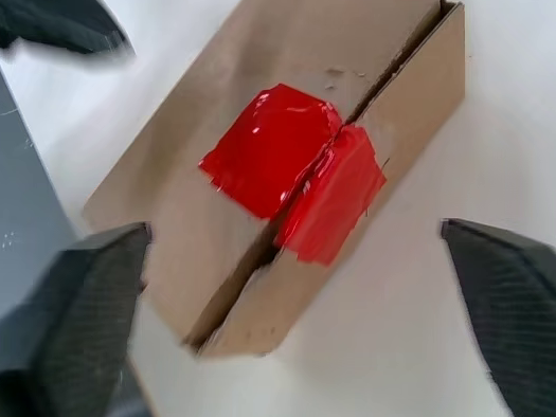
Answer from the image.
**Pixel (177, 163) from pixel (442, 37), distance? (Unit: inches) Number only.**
4.1

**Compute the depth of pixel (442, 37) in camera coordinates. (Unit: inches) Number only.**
5.5

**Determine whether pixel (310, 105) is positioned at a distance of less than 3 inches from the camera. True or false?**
False.

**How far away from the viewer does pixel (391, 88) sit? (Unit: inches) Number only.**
5.3

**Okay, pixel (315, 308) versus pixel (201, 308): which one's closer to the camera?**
pixel (201, 308)

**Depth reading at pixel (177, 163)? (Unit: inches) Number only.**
6.2

